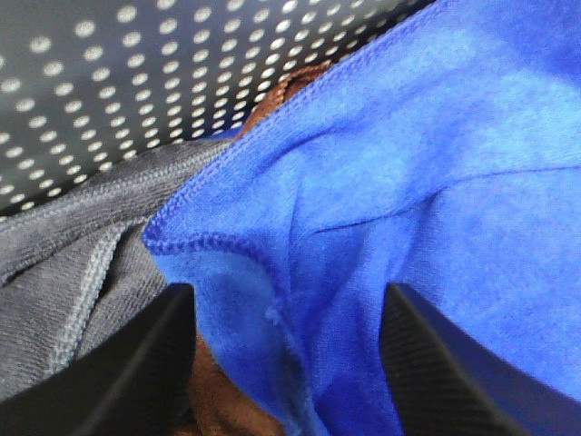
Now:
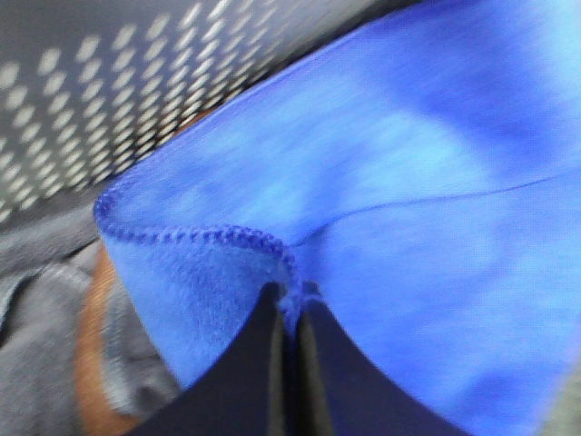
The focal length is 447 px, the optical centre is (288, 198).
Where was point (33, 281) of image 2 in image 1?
[136, 229]
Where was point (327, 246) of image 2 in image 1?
[436, 214]
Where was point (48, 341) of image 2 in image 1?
[150, 293]
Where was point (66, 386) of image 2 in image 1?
hidden
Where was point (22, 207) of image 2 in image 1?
[125, 160]
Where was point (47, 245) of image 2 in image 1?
[150, 198]
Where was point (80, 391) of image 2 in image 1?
hidden
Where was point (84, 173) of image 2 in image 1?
[186, 128]
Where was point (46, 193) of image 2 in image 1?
[149, 147]
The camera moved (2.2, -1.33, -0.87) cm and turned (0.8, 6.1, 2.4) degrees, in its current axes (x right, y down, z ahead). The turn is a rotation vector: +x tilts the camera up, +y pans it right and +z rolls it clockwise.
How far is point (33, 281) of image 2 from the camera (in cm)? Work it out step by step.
In image 1: (136, 229)
Lens distortion: small
With the camera's turn undone = (136, 229) rotated by (-0.8, -6.1, -2.4) degrees = (82, 244)
Shift in x = 82 − 33 = 49 px
Pixels from centre = 82 − 288 = -206 px
Depth = (focal length × move right − pixels from centre × move ahead) ÷ shift = (447 × 2.2 − (-206) × (-0.87)) ÷ 49 = (983.4 − 179.22) ÷ 49 = 804.18 ÷ 49 = 16.4 cm
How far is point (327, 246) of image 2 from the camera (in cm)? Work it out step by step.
In image 1: (436, 214)
Lens distortion: small
With the camera's turn undone = (436, 214) rotated by (-0.8, -6.1, -2.4) degrees = (386, 215)
Shift in x = 386 − 327 = 59 px
Pixels from centre = 386 − 288 = 98 px
Depth = (focal length × move right − pixels from centre × move ahead) ÷ shift = (447 × 2.2 − 98 × (-0.87)) ÷ 59 = (983.4 − (-85.26)) ÷ 59 = 1068.66 ÷ 59 = 18.1 cm
